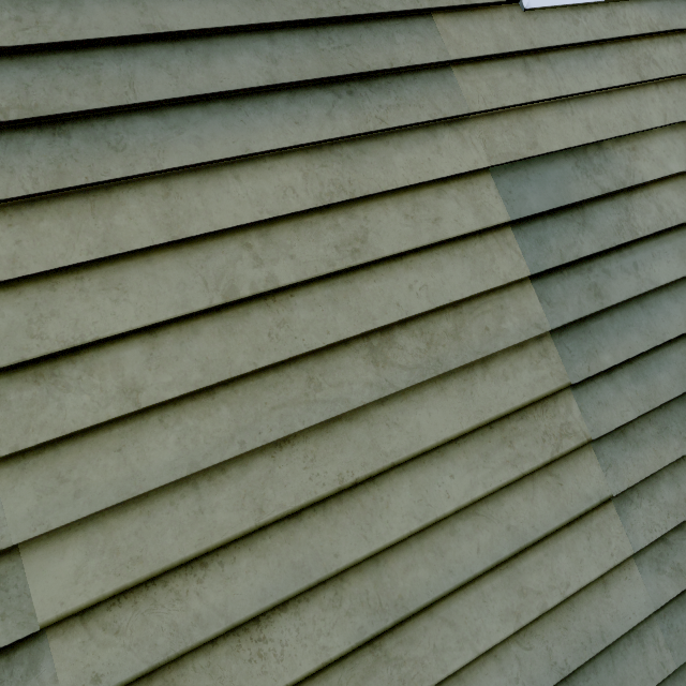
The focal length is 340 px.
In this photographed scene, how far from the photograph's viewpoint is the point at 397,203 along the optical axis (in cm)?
138

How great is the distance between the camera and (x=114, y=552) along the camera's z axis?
104 centimetres

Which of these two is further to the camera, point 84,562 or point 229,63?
point 229,63

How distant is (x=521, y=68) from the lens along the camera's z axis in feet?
5.25

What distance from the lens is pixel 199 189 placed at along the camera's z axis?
121 centimetres

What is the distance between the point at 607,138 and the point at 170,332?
2153 millimetres

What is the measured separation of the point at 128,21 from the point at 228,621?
2.05 metres

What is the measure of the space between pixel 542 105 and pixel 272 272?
1.52m

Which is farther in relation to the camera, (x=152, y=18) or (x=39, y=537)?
(x=152, y=18)

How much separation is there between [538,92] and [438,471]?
1.76 metres

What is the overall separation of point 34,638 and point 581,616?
1.89m

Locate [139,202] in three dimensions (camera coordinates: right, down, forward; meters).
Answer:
(-0.69, -0.48, 1.16)

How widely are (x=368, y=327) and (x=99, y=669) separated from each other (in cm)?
132

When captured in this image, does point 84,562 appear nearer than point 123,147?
Yes

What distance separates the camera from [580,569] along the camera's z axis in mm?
1382

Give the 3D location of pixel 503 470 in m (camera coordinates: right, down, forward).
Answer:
(0.63, 0.50, 1.35)

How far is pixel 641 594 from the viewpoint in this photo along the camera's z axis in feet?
4.71

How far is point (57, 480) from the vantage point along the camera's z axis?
1026 mm

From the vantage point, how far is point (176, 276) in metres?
1.16

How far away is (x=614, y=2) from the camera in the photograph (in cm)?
179

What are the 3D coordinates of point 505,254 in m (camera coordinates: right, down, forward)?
(0.69, -0.38, 1.47)
